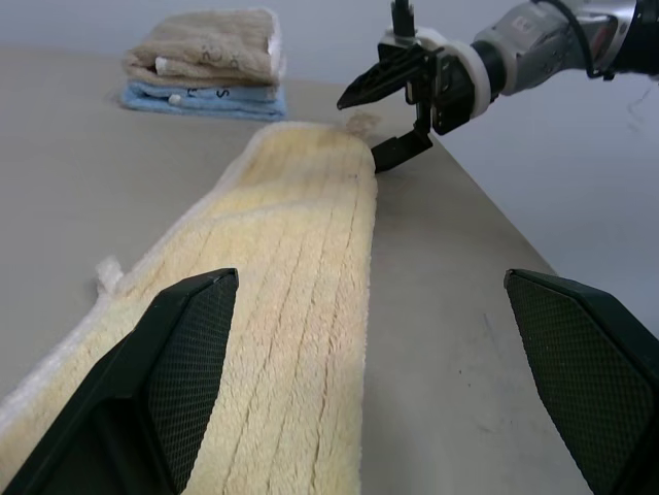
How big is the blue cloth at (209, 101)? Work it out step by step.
Real size ≈ 15.8 cm
Edge pixels: (120, 98), (285, 104)
Apparent size = √((285 - 120)² + (104 - 98)²) = 165 px
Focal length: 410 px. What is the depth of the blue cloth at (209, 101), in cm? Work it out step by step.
Depth = focal length × real size / apparent size = 410 × 15.8 / 165 = 39.3 cm
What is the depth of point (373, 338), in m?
0.180
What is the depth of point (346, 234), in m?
0.239
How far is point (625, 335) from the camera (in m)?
0.066
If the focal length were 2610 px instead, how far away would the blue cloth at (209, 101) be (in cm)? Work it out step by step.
Depth = focal length × real size / apparent size = 2610 × 15.8 / 165 = 249.9 cm
